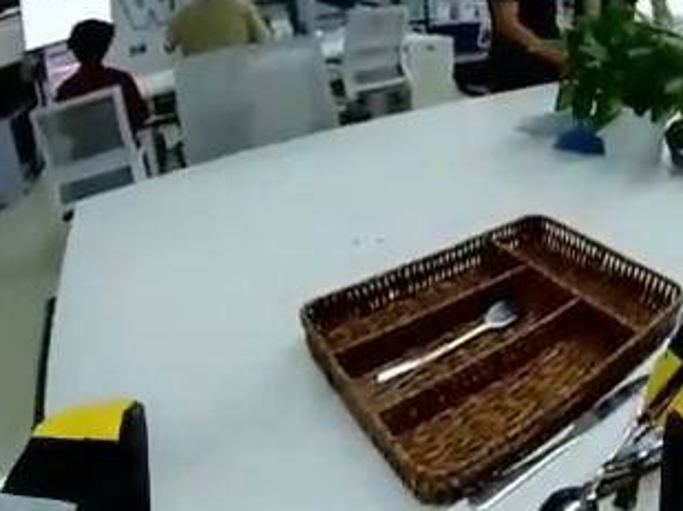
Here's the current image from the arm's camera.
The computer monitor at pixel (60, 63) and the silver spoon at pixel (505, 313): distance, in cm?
roughly 311.9 cm
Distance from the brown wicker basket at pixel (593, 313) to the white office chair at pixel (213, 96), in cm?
roughly 115.8 cm
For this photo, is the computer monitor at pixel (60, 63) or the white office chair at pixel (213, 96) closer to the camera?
the white office chair
